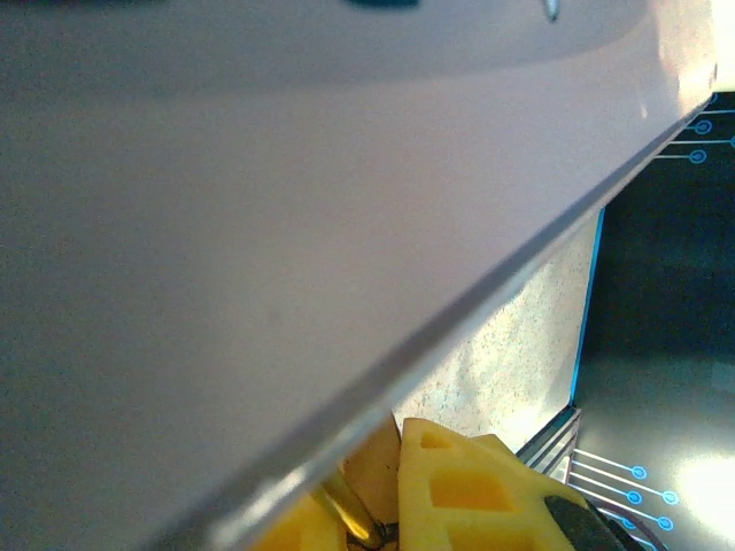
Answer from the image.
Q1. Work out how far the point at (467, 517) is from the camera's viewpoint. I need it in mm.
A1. 57 millimeters

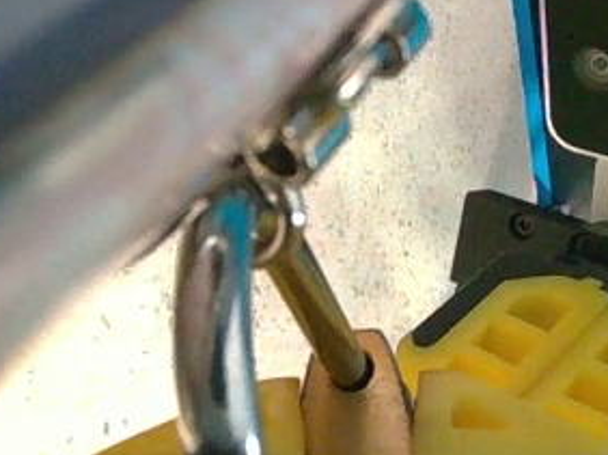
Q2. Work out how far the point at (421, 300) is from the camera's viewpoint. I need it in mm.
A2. 437 millimeters

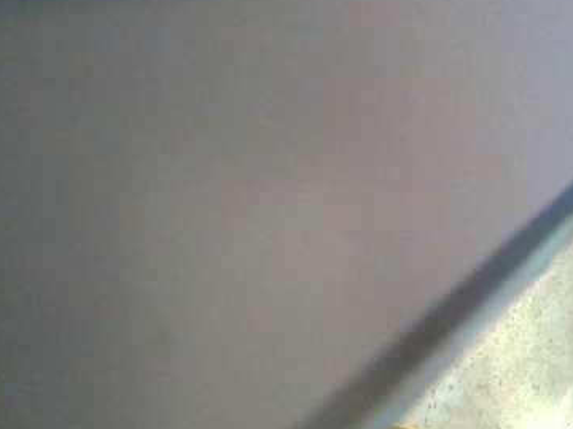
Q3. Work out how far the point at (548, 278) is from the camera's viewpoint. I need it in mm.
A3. 384 millimeters

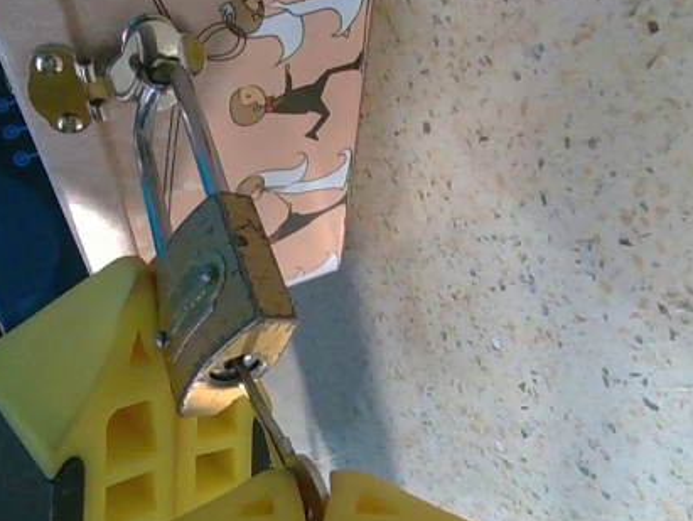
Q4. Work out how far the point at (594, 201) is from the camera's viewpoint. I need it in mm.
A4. 133 millimeters

